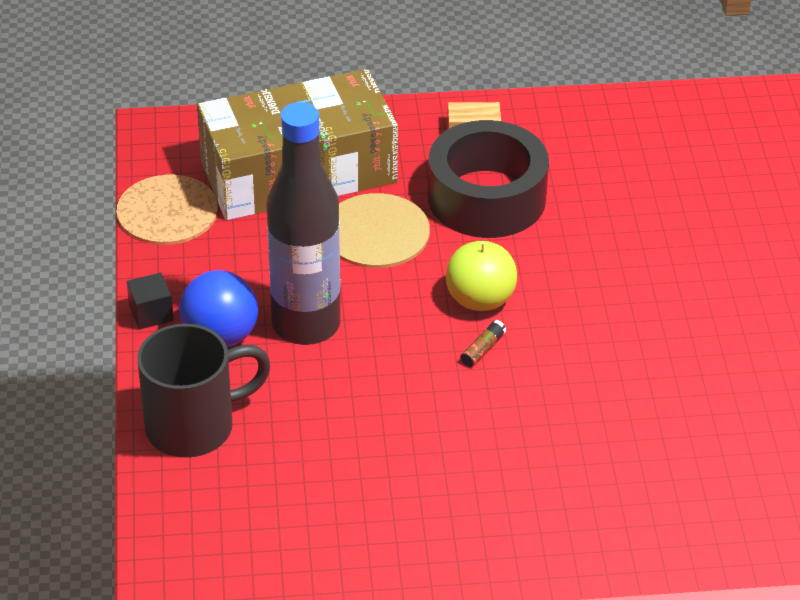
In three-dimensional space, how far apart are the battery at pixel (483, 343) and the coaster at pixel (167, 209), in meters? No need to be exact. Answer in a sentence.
Taking depth into account, the battery at pixel (483, 343) and the coaster at pixel (167, 209) are 0.3 m apart.
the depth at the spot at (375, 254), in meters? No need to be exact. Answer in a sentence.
The distance from the camera to the spot at (375, 254) is 2.0 m.
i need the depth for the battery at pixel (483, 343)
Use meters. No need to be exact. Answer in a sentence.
The camera sees the battery at pixel (483, 343) at a depth of 1.9 m.
